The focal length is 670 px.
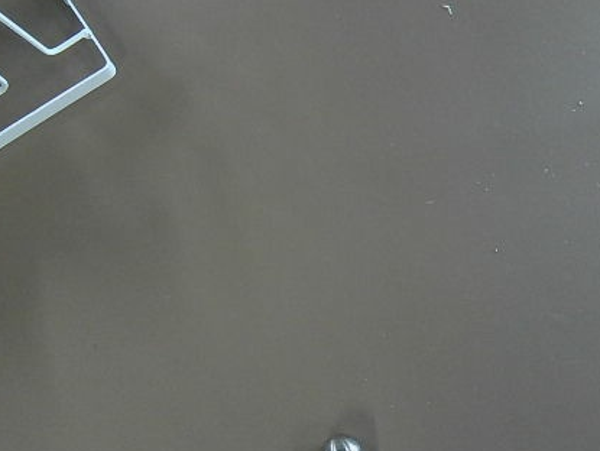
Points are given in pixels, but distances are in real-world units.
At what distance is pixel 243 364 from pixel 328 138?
0.473 feet

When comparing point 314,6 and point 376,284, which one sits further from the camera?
point 314,6

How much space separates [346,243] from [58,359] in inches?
7.02

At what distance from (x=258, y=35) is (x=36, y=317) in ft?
0.70

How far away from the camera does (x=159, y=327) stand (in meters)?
0.39

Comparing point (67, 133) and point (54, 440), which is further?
point (67, 133)

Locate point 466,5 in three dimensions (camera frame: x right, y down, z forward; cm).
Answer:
(10.5, -13.9, 42.1)

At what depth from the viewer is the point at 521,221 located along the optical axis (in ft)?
1.31

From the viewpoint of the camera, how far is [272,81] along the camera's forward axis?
1.361 ft

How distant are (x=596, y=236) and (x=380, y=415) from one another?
168mm

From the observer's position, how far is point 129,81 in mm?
416

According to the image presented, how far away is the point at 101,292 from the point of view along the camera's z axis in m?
0.40

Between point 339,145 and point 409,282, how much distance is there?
9.3 centimetres

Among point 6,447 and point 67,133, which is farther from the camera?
point 67,133

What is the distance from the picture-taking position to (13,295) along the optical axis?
39.8cm

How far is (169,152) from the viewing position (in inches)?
16.11

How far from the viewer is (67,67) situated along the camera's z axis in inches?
16.41

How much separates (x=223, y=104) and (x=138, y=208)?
8.1 cm

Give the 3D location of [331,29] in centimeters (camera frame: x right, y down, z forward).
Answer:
(2.0, -12.2, 42.0)

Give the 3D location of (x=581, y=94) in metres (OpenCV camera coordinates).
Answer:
(0.175, -0.082, 0.411)

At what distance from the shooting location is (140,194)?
1.331ft
